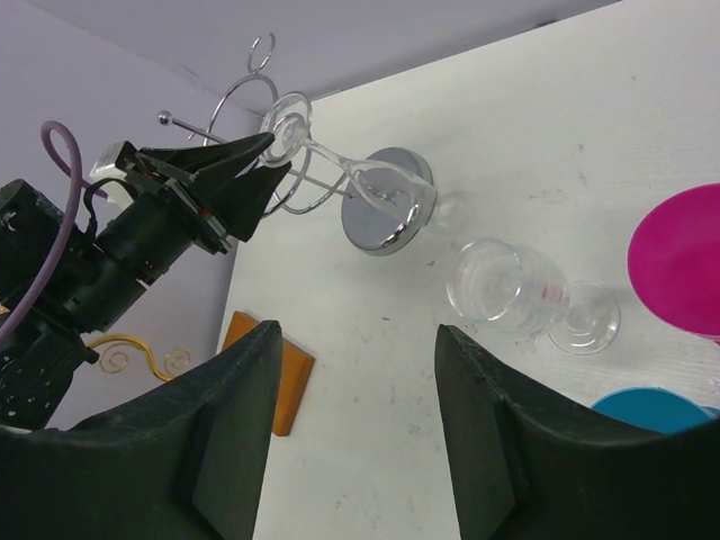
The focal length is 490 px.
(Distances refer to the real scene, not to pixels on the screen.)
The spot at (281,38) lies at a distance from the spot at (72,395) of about 615 mm.
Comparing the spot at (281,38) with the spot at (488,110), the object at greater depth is the spot at (281,38).
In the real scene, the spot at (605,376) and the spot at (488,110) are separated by 329 mm, point to point.
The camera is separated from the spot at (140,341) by 793 mm.
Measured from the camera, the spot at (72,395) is 740 mm away.
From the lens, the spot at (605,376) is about 427 mm away.
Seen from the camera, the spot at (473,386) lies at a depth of 96 mm.
